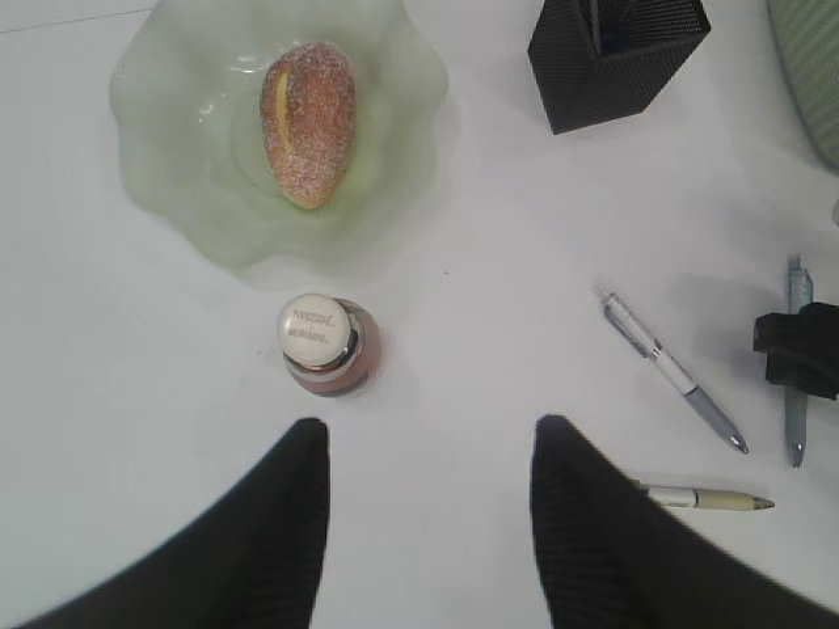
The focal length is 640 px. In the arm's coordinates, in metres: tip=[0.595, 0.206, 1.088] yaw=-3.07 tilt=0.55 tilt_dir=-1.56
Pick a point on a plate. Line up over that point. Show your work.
Plate: at (188, 77)
Where the gripper would land: (407, 423)
Offset right in the picture ≈ -0.156 m
Offset up in the picture ≈ 0.240 m
Picture right, in the arm's axes = (cos(yaw), sin(yaw)) = (cos(-3.07), sin(-3.07)) = (-0.997, -0.072)
Picture up, in the arm's axes = (-sin(yaw), cos(yaw)) = (0.072, -0.997)
Move = offset right × picture right + offset up × picture up = -0.156 × (-0.997, -0.072) + 0.240 × (0.072, -0.997) = (0.173, -0.228) m
New position = tip + move = (0.595, 0.206) + (0.173, -0.228) = (0.768, -0.022) m
Length of the move = √(0.173² + (-0.228)²) = 0.286 m
Lined up before moving (within 0.02 m)? 0.286 ≥ 0.02, so no
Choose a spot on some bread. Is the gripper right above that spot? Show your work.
Bread: at (307, 104)
Where the gripper would land: (407, 423)
Offset right in the picture ≈ -0.066 m
Offset up in the picture ≈ 0.201 m
Picture right, in the arm's axes = (cos(yaw), sin(yaw)) = (cos(-3.07), sin(-3.07)) = (-0.997, -0.072)
Picture up, in the arm's axes = (-sin(yaw), cos(yaw)) = (0.072, -0.997)
Move = offset right × picture right + offset up × picture up = -0.066 × (-0.997, -0.072) + 0.201 × (0.072, -0.997) = (0.080, -0.196) m
New position = tip + move = (0.595, 0.206) + (0.080, -0.196) = (0.675, 0.010) m
Length of the move = √(0.080² + (-0.196)²) = 0.212 m
Lined up (within 0.02 m)? 0.212 ≥ 0.02, so no
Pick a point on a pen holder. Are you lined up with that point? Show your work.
Pen holder: at (581, 79)
Where the gripper would land: (407, 423)
Offset right in the picture ≈ 0.107 m
Offset up in the picture ≈ 0.215 m
Picture right, in the arm's axes = (cos(yaw), sin(yaw)) = (cos(-3.07), sin(-3.07)) = (-0.997, -0.072)
Picture up, in the arm's axes = (-sin(yaw), cos(yaw)) = (0.072, -0.997)
Move = offset right × picture right + offset up × picture up = 0.107 × (-0.997, -0.072) + 0.215 × (0.072, -0.997) = (-0.091, -0.222) m
New position = tip + move = (0.595, 0.206) + (-0.091, -0.222) = (0.504, -0.016) m
Length of the move = √((-0.091)² + (-0.222)²) = 0.240 m
Lined up (within 0.02 m)? 0.240 ≥ 0.02, so no
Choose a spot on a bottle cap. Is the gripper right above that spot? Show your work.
Bottle cap: at (312, 326)
Where the gripper would land: (407, 423)
Offset right in the picture ≈ -0.045 m
Offset up in the picture ≈ 0.046 m
Picture right, in the arm's axes = (cos(yaw), sin(yaw)) = (cos(-3.07), sin(-3.07)) = (-0.997, -0.072)
Picture up, in the arm's axes = (-sin(yaw), cos(yaw)) = (0.072, -0.997)
Move = offset right × picture right + offset up × picture up = -0.045 × (-0.997, -0.072) + 0.046 × (0.072, -0.997) = (0.048, -0.043) m
New position = tip + move = (0.595, 0.206) + (0.048, -0.043) = (0.643, 0.163) m
Length of the move = √(0.048² + (-0.043)²) = 0.064 m
Lined up (within 0.02 m)? 0.064 ≥ 0.02, so no
